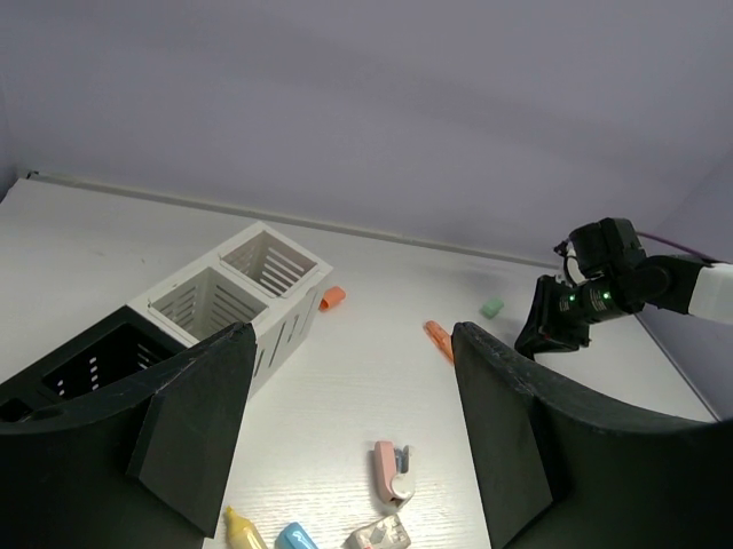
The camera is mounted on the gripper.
- farther from viewpoint point x=621, y=337 vs point x=538, y=253: Point x=538, y=253
- viewer distance to point x=686, y=196: 91.3cm
- nearest pick (point x=332, y=499, point x=89, y=422): Point x=89, y=422
- estimated depth of point x=397, y=390: 57.2cm
- point x=428, y=78 z distance from camera: 66.2cm
- line length point x=538, y=253 to point x=428, y=78: 47.8cm
